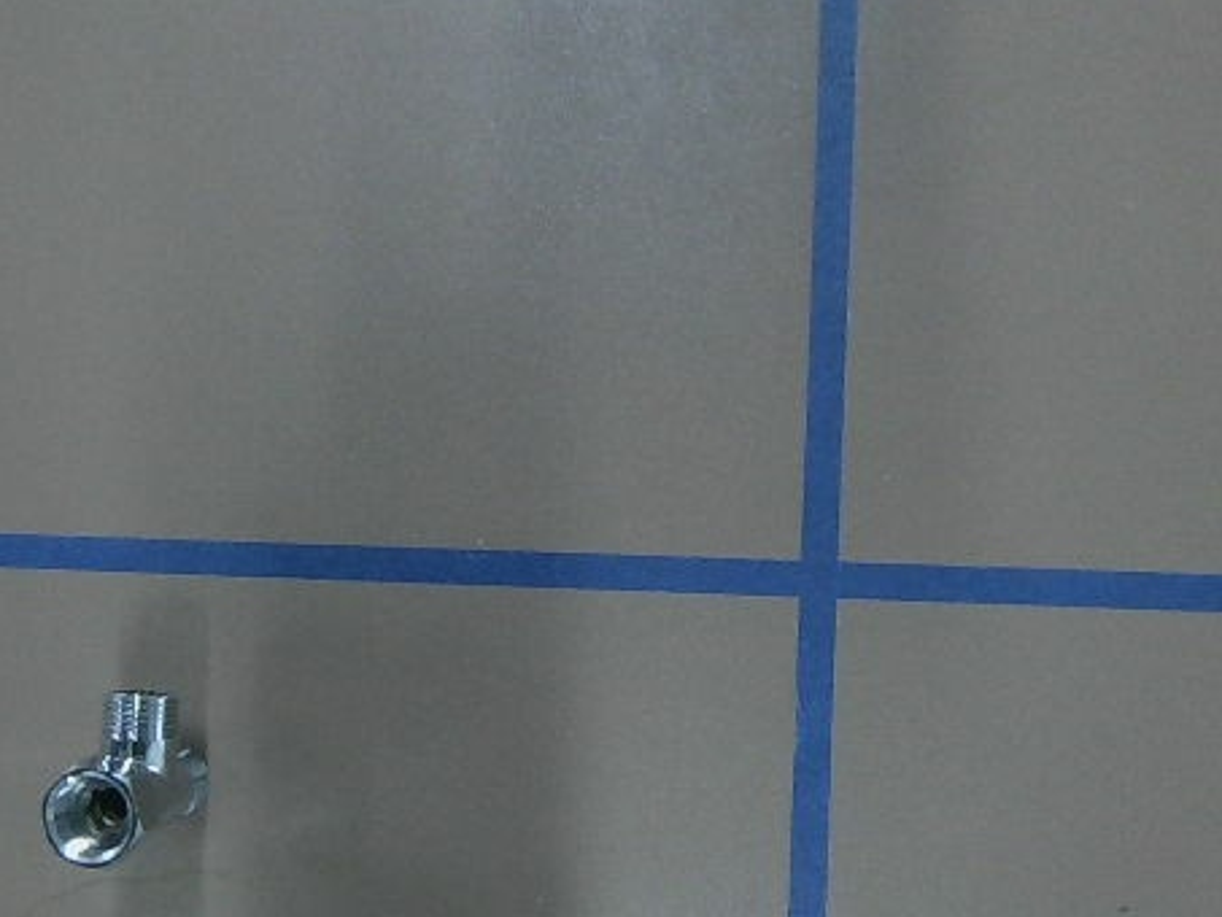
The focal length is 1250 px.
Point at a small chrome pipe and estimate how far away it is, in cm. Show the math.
Pixel: (147, 783)
Endpoints: (45, 819), (178, 738)
Size in the image = sqrt((178 - 45)**2 + (819 - 738)**2) = 156 px
True size ~ 4.1 cm
Depth = focal length * true size / size in the image = 1250 * 4.1 / 156 = 32.9 cm
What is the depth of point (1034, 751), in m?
0.338
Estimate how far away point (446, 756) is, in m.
0.354
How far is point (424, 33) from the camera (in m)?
0.360
